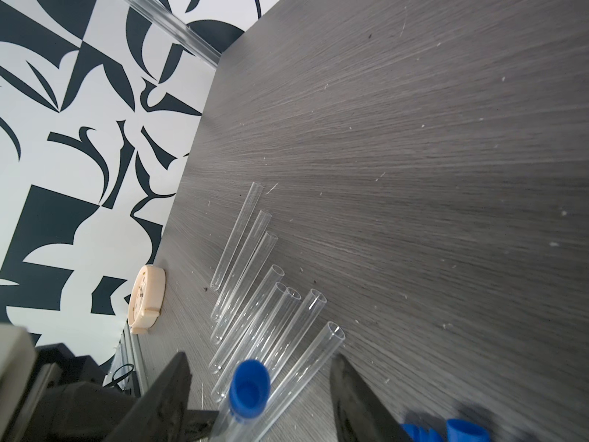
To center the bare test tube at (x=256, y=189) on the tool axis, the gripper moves 1 inch left and 1 inch down.
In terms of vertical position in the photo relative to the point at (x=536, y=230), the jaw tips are further down.
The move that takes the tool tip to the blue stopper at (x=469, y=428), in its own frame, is 4 inches right, 2 inches down and 0 inches forward.
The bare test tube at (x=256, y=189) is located 11 inches from the end effector's fingertips.
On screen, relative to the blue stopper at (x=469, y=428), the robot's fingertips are higher.
